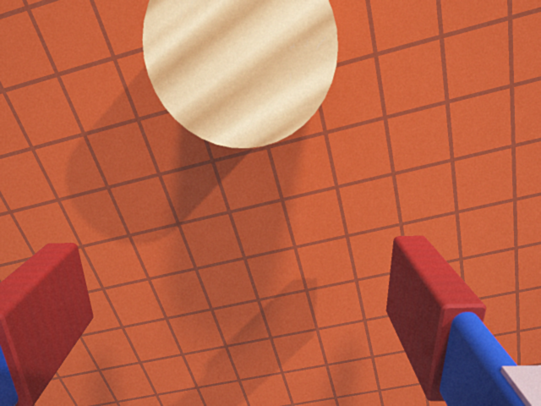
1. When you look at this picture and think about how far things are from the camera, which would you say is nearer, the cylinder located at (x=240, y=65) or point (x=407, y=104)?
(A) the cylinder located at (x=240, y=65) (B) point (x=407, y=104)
(A) the cylinder located at (x=240, y=65)
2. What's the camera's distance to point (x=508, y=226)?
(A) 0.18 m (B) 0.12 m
(B) 0.12 m
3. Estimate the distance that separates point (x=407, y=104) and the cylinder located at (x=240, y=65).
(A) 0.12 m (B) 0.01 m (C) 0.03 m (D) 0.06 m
(D) 0.06 m
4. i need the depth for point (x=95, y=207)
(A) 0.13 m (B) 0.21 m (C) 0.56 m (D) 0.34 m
(A) 0.13 m
